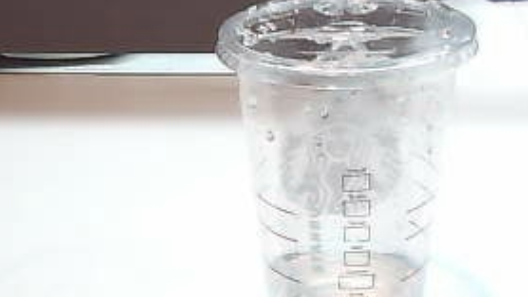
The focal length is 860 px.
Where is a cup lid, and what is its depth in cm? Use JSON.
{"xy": [321, 33], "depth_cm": 30.7}
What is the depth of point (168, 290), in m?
0.436
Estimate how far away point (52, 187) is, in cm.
54.8
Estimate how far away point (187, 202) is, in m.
0.523
